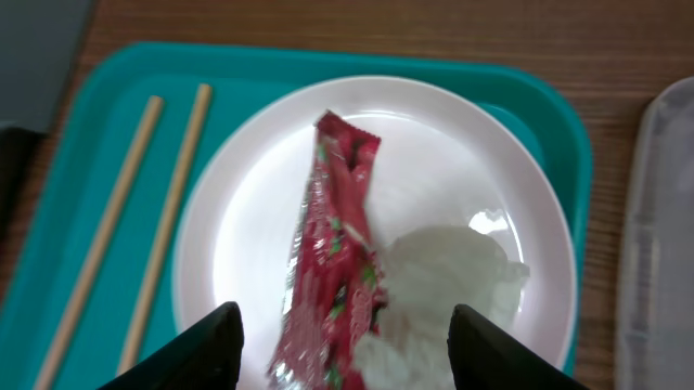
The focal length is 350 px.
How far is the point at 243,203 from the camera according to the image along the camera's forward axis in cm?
19.5

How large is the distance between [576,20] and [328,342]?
0.206 meters

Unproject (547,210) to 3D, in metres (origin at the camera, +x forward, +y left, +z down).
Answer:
(0.148, -0.086, 0.007)

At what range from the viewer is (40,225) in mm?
222

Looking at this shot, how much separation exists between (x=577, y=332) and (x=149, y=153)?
25.5 centimetres

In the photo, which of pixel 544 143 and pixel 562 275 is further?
pixel 544 143

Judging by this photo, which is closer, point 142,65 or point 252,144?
point 252,144

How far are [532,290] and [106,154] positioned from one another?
0.264m

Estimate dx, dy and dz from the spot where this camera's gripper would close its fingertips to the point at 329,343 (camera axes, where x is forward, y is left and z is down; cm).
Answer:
(5.3, 0.6, 2.9)

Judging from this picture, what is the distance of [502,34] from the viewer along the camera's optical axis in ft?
0.629

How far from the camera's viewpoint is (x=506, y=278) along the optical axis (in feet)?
0.485

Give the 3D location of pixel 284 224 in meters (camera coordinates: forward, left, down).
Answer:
(0.190, 0.032, 0.017)

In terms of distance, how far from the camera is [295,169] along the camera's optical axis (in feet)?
0.637

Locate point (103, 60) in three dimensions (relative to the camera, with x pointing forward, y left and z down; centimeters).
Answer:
(25.7, 17.8, -9.9)

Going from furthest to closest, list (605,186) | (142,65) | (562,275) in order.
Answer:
(142,65), (605,186), (562,275)

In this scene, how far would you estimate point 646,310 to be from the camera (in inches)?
5.66

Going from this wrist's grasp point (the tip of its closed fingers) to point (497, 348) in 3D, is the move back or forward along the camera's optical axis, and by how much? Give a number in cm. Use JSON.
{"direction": "back", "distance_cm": 2.7}

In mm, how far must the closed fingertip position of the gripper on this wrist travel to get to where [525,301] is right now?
95

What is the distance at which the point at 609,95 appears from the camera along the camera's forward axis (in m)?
0.173

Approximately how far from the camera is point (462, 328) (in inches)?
3.34

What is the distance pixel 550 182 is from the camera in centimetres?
16.4

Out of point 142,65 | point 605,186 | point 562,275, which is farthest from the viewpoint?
point 142,65

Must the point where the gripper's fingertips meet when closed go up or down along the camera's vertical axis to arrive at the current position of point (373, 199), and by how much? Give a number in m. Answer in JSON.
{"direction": "up", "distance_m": 0.032}

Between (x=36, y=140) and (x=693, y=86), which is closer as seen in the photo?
(x=693, y=86)

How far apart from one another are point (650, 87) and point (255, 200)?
0.207 m

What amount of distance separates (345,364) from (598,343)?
0.364 feet

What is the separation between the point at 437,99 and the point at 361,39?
72mm
